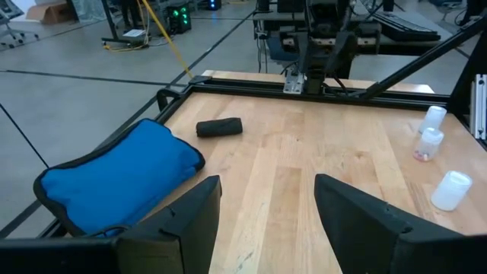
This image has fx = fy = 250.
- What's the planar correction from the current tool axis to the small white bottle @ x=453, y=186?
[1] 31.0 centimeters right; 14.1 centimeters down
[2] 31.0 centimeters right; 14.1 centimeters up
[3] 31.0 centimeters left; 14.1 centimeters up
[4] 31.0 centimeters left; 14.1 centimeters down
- [1]
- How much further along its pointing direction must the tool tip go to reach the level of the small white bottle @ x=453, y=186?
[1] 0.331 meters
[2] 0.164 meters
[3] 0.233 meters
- [3]
